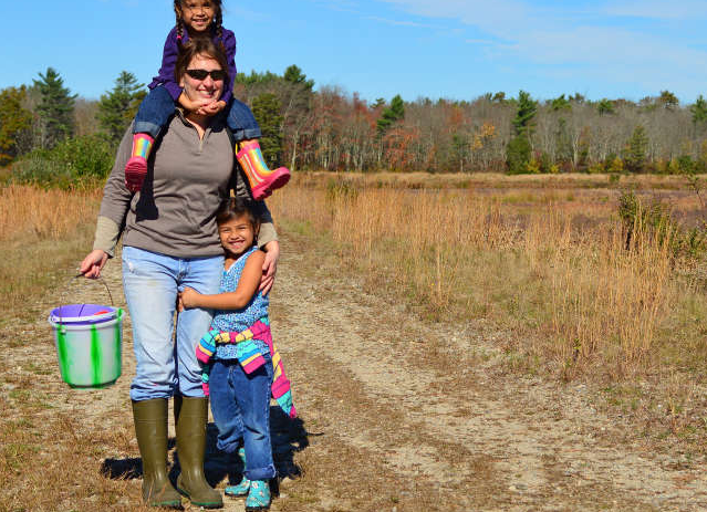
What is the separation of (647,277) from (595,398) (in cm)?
222

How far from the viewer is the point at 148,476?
350 centimetres

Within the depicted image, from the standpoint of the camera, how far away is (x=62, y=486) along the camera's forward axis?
3734 mm

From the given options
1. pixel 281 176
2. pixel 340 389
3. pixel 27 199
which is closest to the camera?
pixel 281 176

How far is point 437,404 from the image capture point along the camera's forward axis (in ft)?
18.5

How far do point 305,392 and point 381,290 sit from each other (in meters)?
4.22

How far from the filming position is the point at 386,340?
7683 mm

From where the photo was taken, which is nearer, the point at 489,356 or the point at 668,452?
the point at 668,452

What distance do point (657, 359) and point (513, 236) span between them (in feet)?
23.2

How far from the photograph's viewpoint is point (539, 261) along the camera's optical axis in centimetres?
1044

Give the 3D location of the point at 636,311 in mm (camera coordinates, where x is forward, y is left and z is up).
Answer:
(6734, -2497, -488)

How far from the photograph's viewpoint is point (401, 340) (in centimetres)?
765

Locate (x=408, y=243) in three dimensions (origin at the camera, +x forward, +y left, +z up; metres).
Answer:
(12.37, -0.89, 0.19)

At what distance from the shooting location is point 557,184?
172ft

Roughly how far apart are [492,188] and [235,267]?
4382 centimetres

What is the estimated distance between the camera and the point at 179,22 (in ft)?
11.2

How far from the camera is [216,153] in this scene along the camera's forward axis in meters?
3.39

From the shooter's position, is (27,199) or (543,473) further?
(27,199)

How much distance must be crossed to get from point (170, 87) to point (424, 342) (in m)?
4.69

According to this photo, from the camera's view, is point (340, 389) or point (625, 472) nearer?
point (625, 472)

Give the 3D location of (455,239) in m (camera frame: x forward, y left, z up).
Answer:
(12.43, -1.65, 0.27)

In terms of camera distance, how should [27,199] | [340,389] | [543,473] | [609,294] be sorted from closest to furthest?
[543,473] < [340,389] < [609,294] < [27,199]

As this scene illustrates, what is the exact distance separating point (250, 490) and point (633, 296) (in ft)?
15.7
